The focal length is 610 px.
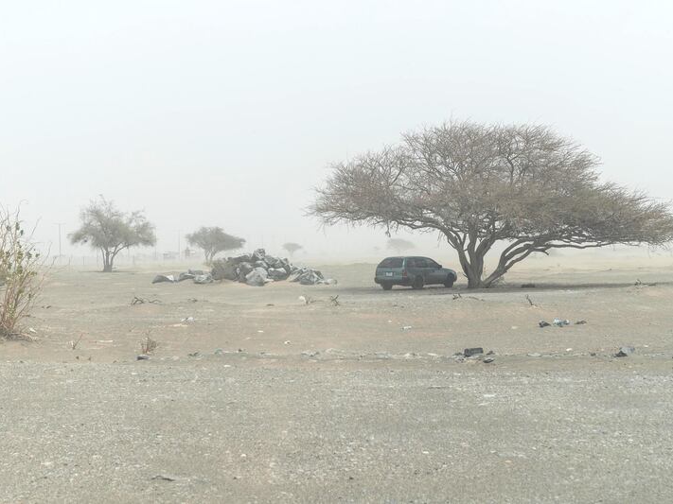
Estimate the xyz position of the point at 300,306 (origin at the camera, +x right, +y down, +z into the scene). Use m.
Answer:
(-1.32, 2.01, 22.41)

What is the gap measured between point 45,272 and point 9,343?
2.12 m

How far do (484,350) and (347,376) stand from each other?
446 centimetres

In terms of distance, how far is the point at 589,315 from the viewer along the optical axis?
17.9 meters

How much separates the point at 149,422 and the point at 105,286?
37051 millimetres

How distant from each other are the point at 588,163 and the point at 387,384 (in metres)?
26.1

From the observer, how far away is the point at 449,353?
1227 cm

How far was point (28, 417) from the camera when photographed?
637 centimetres

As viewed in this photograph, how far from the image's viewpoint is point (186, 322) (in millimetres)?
16653

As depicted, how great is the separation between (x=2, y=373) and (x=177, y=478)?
560 centimetres

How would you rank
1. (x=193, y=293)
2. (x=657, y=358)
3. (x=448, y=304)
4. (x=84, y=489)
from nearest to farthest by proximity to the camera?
1. (x=84, y=489)
2. (x=657, y=358)
3. (x=448, y=304)
4. (x=193, y=293)

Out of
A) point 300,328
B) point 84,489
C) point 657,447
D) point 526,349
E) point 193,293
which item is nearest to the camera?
point 84,489

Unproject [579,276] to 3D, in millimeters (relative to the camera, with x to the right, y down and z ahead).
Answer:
(17792, 1801, 44934)

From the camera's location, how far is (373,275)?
2074 inches

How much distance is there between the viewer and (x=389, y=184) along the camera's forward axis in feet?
105

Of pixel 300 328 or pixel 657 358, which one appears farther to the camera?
pixel 300 328

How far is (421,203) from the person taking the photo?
30334 mm

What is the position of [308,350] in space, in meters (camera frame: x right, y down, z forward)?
(-0.60, 2.08, 12.92)

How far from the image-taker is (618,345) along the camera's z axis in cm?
1242

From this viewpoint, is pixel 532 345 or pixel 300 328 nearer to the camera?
pixel 532 345

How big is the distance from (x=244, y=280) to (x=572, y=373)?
35712 millimetres

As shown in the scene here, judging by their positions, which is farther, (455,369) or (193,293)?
(193,293)

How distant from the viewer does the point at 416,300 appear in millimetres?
23026
